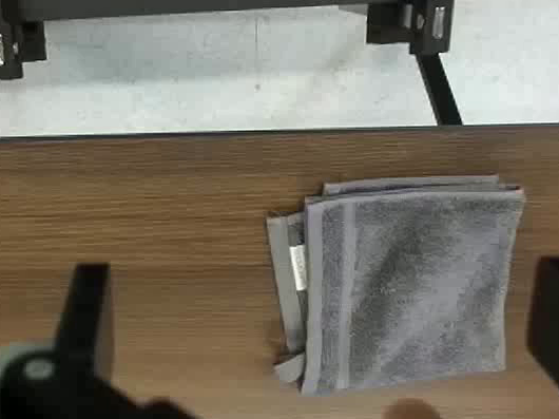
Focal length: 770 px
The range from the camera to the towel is 0.598 m.
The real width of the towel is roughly 0.175 m.
